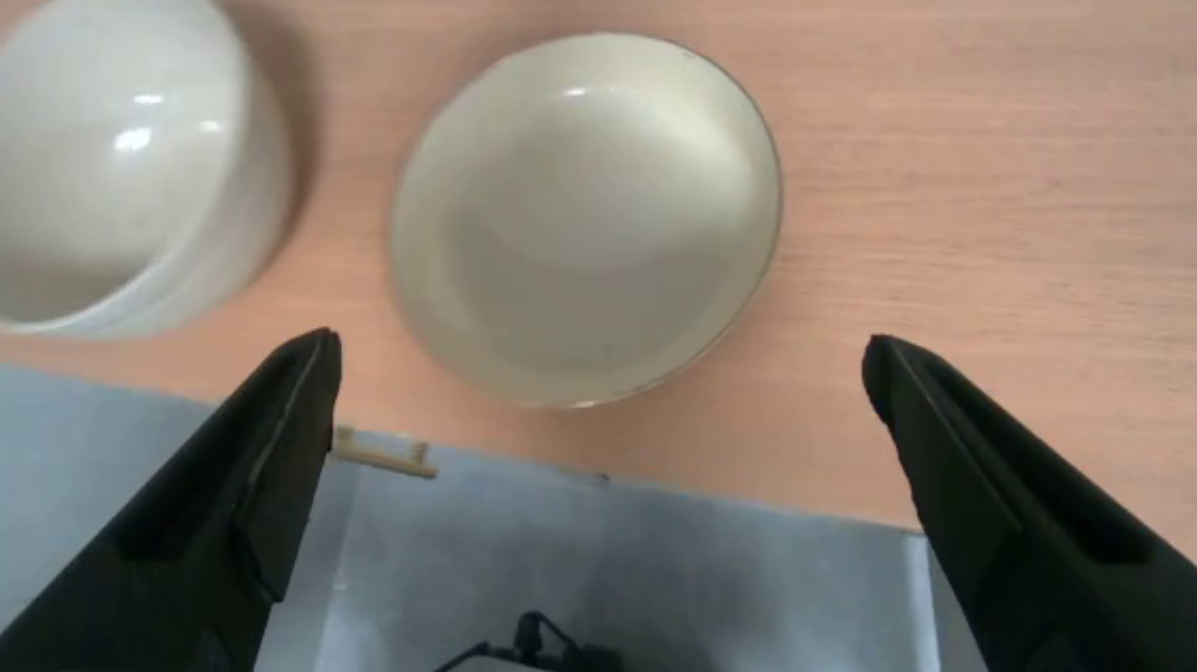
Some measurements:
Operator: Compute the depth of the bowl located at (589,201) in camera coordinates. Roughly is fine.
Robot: about 30 cm
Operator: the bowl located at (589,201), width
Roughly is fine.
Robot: about 16 cm
